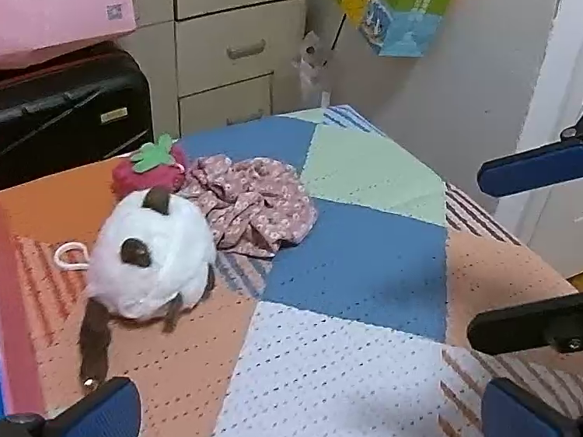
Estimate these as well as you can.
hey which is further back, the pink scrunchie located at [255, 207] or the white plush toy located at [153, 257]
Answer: The pink scrunchie
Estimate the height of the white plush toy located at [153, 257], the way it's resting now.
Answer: 7.0 centimetres
